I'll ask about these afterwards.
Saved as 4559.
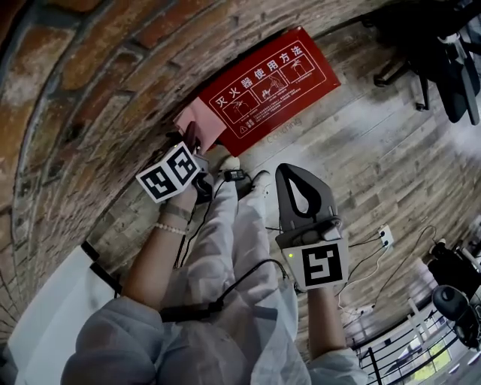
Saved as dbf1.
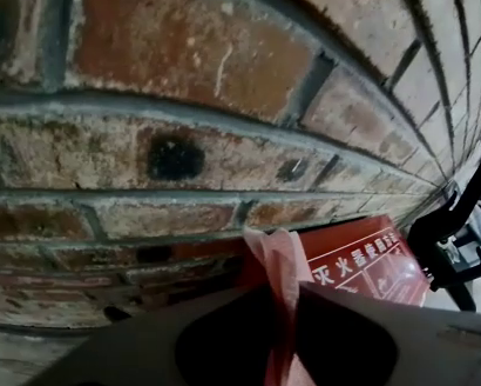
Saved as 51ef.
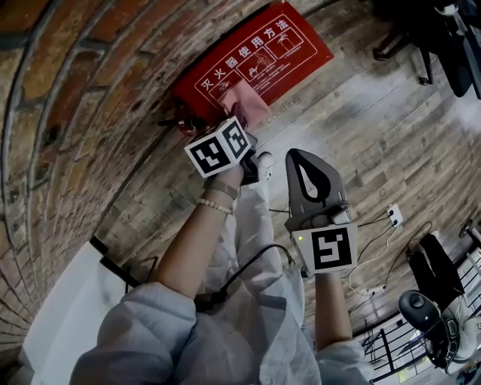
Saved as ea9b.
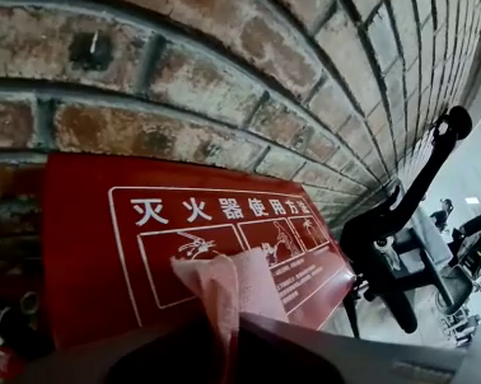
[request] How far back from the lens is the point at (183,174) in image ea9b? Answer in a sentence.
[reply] The distance from the camera to the point at (183,174) in image ea9b comes out to 16.9 cm.
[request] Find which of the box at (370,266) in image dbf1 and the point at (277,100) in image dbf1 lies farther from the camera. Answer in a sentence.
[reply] Out of the box at (370,266) in image dbf1 and the point at (277,100) in image dbf1, the one further from the camera is the box at (370,266) in image dbf1.
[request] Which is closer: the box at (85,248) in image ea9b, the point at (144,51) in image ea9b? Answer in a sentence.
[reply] From the camera's viewpoint, the closer of the box at (85,248) in image ea9b and the point at (144,51) in image ea9b is the box at (85,248) in image ea9b.
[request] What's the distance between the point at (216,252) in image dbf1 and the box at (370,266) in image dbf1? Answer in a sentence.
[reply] The straight-line distance between the point at (216,252) in image dbf1 and the box at (370,266) in image dbf1 is 20.9 cm.
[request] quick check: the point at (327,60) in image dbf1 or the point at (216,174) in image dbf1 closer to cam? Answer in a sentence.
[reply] Looking at the point at (327,60) in image dbf1 and the point at (216,174) in image dbf1, the camera sits closer to the point at (327,60) in image dbf1.
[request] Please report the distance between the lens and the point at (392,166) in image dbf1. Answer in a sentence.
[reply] The point at (392,166) in image dbf1 has a depth from the camera of 20.2 cm.
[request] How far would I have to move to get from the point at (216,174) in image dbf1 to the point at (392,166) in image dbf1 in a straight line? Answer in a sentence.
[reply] Going straight from the point at (216,174) in image dbf1 to the point at (392,166) in image dbf1 covers 25.4 cm.
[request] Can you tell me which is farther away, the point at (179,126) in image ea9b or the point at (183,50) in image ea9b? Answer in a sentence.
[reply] Between the point at (179,126) in image ea9b and the point at (183,50) in image ea9b, the more distant from the lens is the point at (179,126) in image ea9b.
